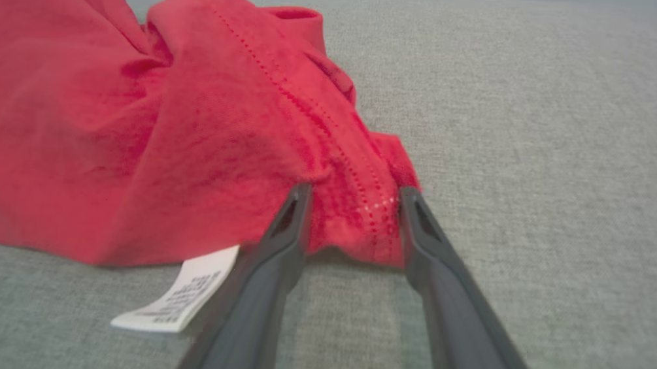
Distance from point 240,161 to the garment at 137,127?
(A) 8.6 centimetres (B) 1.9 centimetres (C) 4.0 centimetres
(C)
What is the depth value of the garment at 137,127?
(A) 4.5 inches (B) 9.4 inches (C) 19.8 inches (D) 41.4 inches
(A)
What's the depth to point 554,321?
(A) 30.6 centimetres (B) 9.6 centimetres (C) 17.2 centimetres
(B)
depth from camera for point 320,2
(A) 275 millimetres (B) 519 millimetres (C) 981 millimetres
(A)
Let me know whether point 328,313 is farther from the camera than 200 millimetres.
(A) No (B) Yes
(A)
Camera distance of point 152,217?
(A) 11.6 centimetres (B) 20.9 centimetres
(A)
